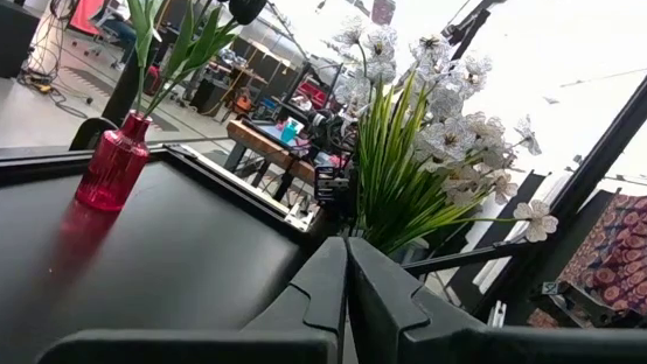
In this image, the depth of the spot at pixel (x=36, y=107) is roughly 109.6 in.
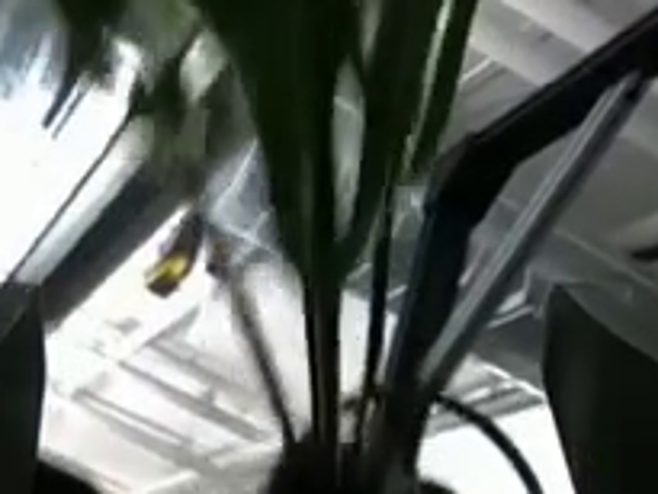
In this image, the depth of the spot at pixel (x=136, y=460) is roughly 206.6 in.
